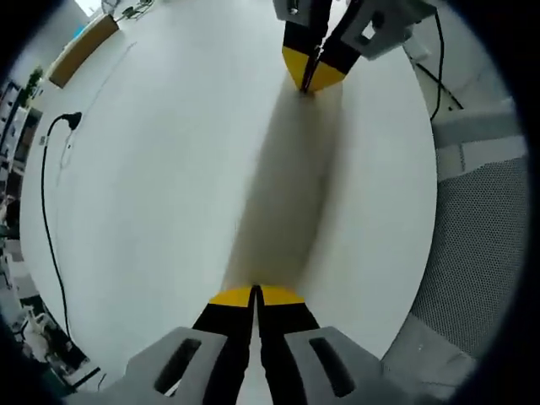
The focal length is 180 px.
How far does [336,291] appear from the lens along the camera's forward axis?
14.6 cm

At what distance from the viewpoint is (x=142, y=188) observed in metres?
0.154

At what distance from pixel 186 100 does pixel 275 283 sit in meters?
0.209

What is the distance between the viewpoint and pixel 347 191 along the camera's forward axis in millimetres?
153

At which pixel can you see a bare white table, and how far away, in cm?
[170, 186], 15.4 cm

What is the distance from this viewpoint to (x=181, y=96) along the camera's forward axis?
0.162m

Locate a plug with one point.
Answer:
[71, 121]

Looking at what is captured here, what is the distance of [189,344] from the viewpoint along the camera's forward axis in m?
0.047

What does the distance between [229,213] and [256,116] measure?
9.7 centimetres

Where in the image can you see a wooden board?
[83, 50]

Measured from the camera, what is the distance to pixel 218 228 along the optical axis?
0.151 m

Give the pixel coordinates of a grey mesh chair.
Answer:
(480, 245)

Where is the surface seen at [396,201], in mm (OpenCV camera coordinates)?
(141, -3, 152)

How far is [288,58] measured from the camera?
0.340 ft

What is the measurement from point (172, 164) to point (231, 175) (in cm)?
6.2

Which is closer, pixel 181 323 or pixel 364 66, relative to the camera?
pixel 181 323

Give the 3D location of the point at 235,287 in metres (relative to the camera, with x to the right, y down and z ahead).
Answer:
(-0.025, 0.075, 0.146)

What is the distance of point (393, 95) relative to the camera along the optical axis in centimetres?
16.3

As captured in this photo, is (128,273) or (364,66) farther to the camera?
(364,66)

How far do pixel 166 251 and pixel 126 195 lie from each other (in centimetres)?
7.9
